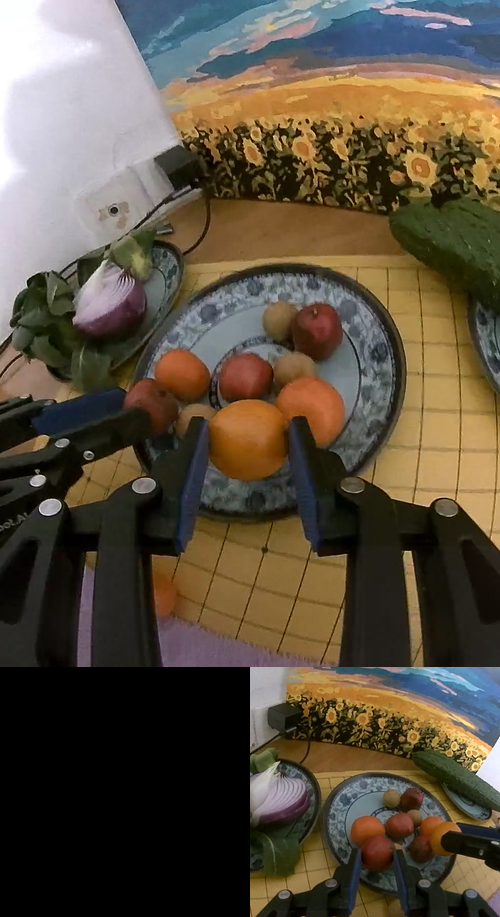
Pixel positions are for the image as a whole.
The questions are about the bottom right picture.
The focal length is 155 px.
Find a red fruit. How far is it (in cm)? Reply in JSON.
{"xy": [377, 853], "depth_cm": 12.1}
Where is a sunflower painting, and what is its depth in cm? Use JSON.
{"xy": [394, 691], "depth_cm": 22.0}
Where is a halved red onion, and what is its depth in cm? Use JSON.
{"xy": [280, 799], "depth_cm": 12.2}
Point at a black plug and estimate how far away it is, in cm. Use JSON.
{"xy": [282, 715], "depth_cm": 19.1}
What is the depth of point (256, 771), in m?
0.155
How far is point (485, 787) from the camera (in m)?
0.262
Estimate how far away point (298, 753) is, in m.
0.259
